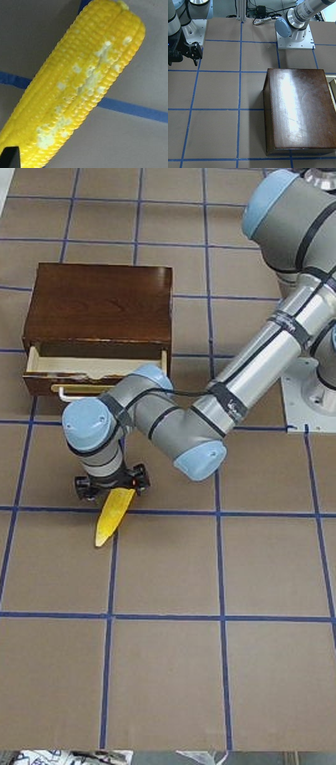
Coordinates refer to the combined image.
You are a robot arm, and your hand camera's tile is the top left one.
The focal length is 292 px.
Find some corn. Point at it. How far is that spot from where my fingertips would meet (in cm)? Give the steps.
Where the fingertips would meet: at (106, 151), depth ~ 16.0 cm
Corn: at (76, 96), depth ~ 20.4 cm
Ahead = object depth - fingertip depth = 20.4 - 16.0 = 4.4 cm
Right of the fingertips ~ -1.8 cm
Down from the fingertips ~ -2.2 cm
Distance = sqrt(ahead**2 + right**2 + down**2) = sqrt(4.4**2 + (-1.8)**2 + (-2.2)**2) = 5.2 cm
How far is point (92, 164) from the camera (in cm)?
26.5
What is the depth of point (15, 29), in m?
0.24
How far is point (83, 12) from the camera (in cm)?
21.5
